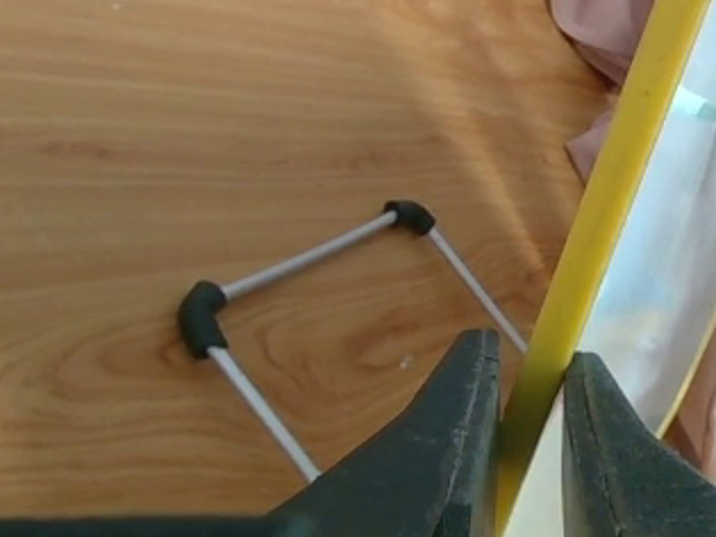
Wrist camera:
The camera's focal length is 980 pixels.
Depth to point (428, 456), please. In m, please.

roughly 0.10 meters

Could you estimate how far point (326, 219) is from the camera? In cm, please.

roughly 38 centimeters

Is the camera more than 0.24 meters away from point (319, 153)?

yes

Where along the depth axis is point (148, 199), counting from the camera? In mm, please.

roughly 320 millimeters

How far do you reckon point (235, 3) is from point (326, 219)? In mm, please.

roughly 99 millimeters

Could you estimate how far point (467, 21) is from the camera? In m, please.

roughly 0.58 meters

